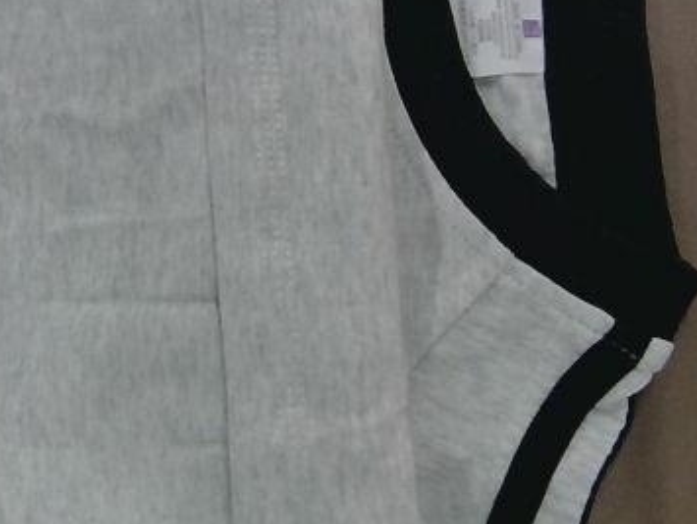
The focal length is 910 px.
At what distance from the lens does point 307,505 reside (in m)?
0.247

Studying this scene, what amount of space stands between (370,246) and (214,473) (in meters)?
0.077

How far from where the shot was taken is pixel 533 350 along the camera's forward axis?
0.247 meters

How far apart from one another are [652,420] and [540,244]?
57mm

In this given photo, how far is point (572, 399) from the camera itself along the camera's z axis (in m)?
0.242

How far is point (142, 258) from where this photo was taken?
0.261 meters

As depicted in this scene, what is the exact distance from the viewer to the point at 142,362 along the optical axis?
258mm

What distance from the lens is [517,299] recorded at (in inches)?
9.79

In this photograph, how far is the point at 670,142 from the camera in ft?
0.824

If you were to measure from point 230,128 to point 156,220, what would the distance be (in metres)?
0.034

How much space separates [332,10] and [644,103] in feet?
0.298

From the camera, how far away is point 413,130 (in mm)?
256

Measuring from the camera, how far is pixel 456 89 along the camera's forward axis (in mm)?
256

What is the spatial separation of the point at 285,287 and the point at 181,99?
0.206 ft

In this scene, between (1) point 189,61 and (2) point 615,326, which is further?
(1) point 189,61

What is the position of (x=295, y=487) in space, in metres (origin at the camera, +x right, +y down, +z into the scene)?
(-0.015, 0.062, 0.248)

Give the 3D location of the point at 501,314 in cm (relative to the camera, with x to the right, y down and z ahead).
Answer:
(4.2, 1.5, 24.9)

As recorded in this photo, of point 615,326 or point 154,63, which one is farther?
point 154,63

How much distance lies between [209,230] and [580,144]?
0.350 ft

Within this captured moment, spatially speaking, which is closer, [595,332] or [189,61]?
[595,332]

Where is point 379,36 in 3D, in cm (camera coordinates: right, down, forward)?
(0.9, -6.4, 25.8)
